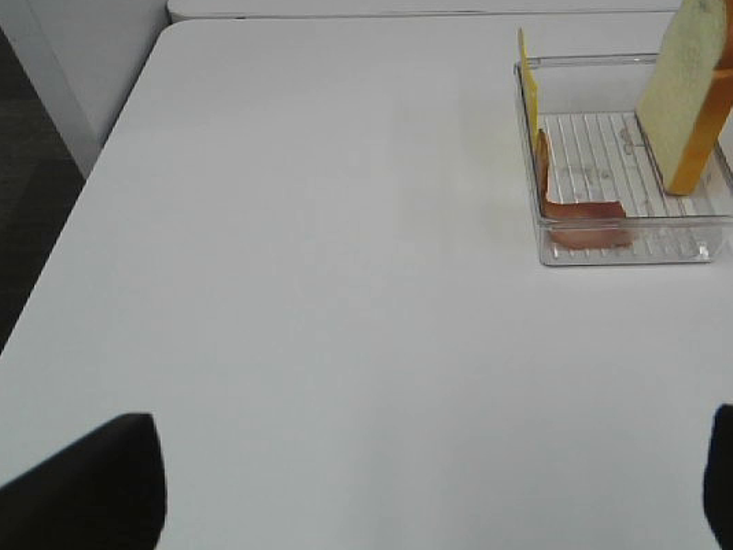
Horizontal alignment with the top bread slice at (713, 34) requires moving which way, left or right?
right
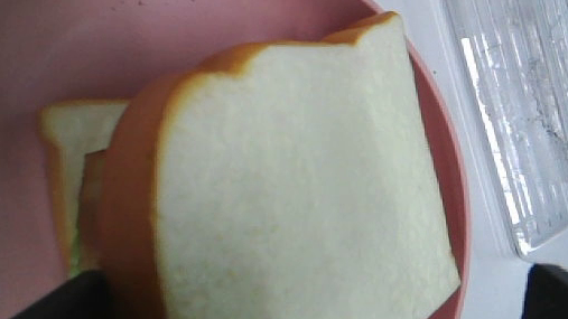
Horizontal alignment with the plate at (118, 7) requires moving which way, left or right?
left
